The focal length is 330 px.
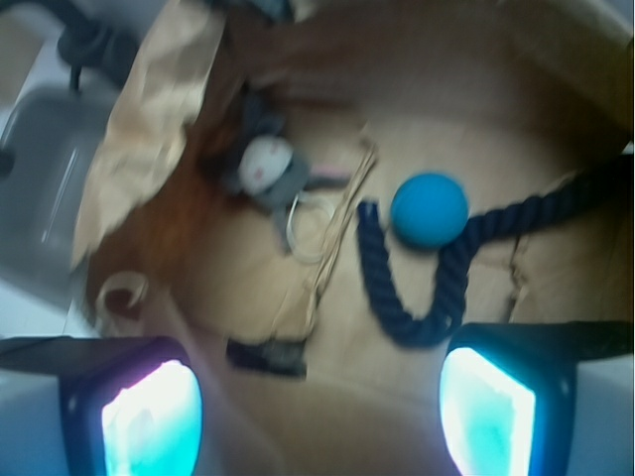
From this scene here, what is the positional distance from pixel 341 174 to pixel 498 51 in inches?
4.17

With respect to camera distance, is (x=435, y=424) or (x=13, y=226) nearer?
(x=435, y=424)

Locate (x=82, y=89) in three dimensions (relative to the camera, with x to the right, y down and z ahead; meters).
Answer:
(-0.202, -0.141, 0.285)

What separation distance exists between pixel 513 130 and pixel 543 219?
62mm

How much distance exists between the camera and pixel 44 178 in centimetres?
31.8

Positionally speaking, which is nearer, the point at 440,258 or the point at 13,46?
the point at 440,258

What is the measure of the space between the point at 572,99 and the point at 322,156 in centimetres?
14.3

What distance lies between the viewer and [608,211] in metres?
0.174

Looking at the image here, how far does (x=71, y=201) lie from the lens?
317mm

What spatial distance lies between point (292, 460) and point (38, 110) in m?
0.380

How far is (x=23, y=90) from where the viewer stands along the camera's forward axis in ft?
0.979

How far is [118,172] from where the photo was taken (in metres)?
0.110

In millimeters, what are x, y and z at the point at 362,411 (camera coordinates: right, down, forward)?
(35, 98, 187)

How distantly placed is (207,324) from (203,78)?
14.7 cm

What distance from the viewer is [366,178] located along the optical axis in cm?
20.8

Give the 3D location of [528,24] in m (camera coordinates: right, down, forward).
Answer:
(0.107, -0.103, 0.140)

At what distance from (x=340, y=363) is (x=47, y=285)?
0.839 feet

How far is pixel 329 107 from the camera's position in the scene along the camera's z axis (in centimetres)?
21.5

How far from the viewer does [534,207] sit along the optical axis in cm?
16.8

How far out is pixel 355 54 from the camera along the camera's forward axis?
18.7 centimetres
